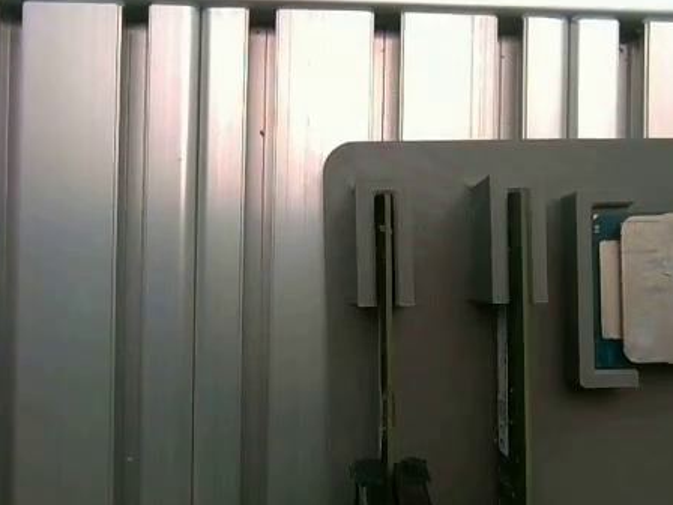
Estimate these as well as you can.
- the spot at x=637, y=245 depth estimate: 6.6 inches
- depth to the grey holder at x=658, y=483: 6.9 inches
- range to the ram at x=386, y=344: 6.5 inches
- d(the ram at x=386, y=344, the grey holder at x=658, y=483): 3.9 inches
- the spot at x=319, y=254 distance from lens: 7.3 inches
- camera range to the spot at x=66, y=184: 7.4 inches
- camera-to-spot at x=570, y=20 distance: 7.6 inches
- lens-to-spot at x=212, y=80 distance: 7.5 inches
